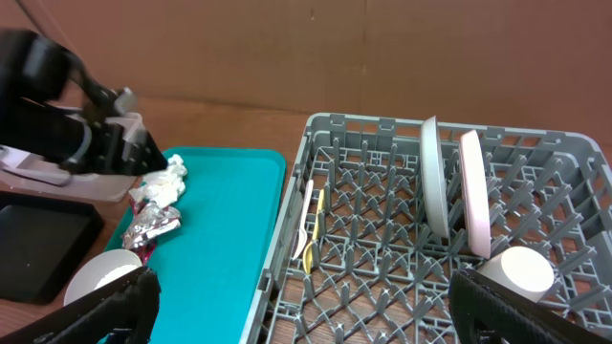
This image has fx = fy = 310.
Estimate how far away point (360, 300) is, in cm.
47.6
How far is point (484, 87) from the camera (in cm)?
59.6
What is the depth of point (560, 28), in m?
0.490
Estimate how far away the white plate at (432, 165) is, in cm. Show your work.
Real size ≈ 15.8 cm
Edges: (426, 120), (439, 235)
Apparent size = sqrt((439 - 426)^2 + (235 - 120)^2) = 116 px
Depth = focal length * real size / apparent size = 310 * 15.8 / 116 = 42.2 cm
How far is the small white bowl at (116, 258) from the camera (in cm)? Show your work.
Real size ≈ 4.0 cm
Edges: (90, 260), (101, 280)
Apparent size = sqrt((101 - 90)^2 + (280 - 260)^2) = 23 px
Depth = focal length * real size / apparent size = 310 * 4.0 / 23 = 53.9 cm
